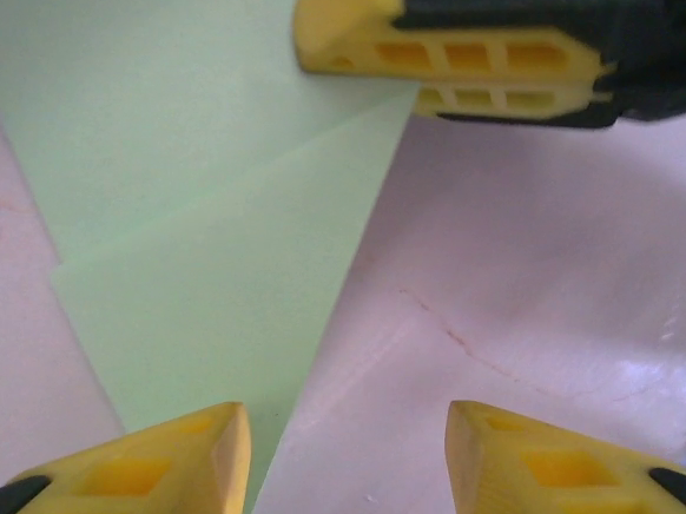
Prompt: Depth of the spot at (x=585, y=206) from the viewer? Give it in millimetres. Tell me briefly.
Response: Depth: 192 mm.

Prompt: Roughly how far is the spot at (x=655, y=142) from the spot at (x=206, y=295) in the actual scene? Give it in millimetres. Tell me briefly.
Response: About 207 mm.

Prompt: Is the spot at (x=579, y=436) located more distant from the camera compared to the spot at (x=206, y=295)?
Response: No

Prompt: Please tell me the depth of the spot at (x=499, y=10) as seen from the camera. Give it in millimetres. Tell me briefly.
Response: Roughly 69 mm.

Prompt: The spot at (x=540, y=455) — depth? Give it in millimetres. Tell me briefly.
Response: 71 mm from the camera.

Prompt: How much distance separates the camera from the spot at (x=73, y=364)? Give it in millimetres. Tell me briefly.
Response: Looks like 121 mm.

Prompt: From the camera, how far is the spot at (x=655, y=142)? Give it in millimetres. Tell me briefly.
Response: 209 mm from the camera.

